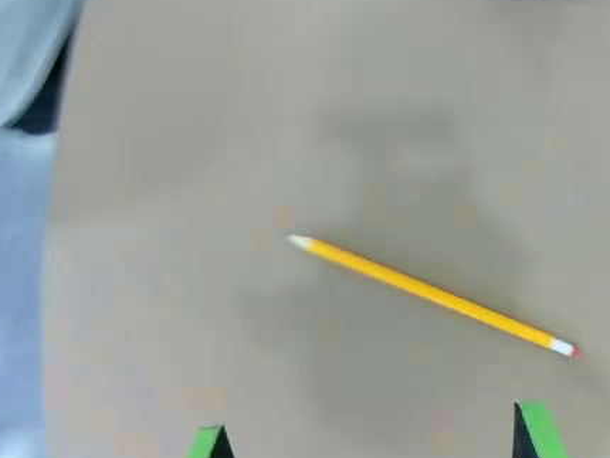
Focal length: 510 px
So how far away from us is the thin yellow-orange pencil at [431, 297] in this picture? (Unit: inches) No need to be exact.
11 in
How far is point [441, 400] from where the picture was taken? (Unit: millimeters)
294 mm
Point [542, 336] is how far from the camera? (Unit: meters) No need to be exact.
0.27 m
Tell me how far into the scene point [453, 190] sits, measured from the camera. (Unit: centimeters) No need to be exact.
28 cm
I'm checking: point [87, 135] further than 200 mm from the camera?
yes
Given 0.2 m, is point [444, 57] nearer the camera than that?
no
